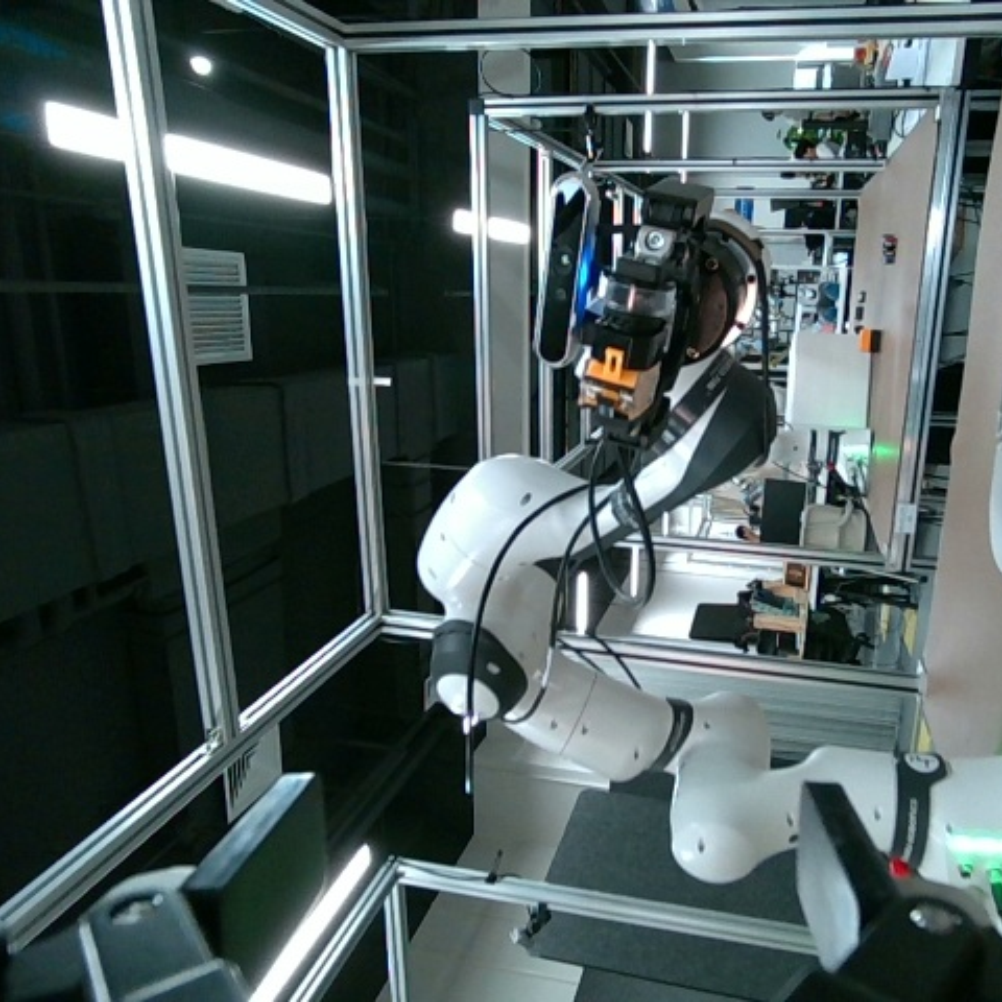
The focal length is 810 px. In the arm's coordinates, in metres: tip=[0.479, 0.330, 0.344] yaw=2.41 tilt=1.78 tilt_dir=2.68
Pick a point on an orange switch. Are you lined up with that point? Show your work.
Orange switch: pixel (614, 351)
Going straight down, the gripper lands: right of the image
Offset right in the image ≈ 0.319 m, after correcting for the viewing angle (in raw pixels, the point is left of the landing spot)
Offset up in the image ≈ -0.028 m
Image right, in the arm's axes = (cos(yaw), sin(yaw)) = (cos(2.41), sin(2.41)) = (-0.744, 0.668)
Image up, in the arm's axes = (-sin(yaw), cos(yaw)) = (-0.668, -0.744)
Move = offset right × image right + offset up × image up = 0.319 × (-0.744, 0.668) + (-0.028) × (-0.668, -0.744) = (-0.219, 0.234) m
Target = tip + move = (0.479, 0.330) + (-0.219, 0.234) = (0.260, 0.564) m
Length of the move = √((-0.219)² + 0.234²) = 0.320 m
Lined up (within 0.02 m)? 0.320 ≥ 0.02, so no
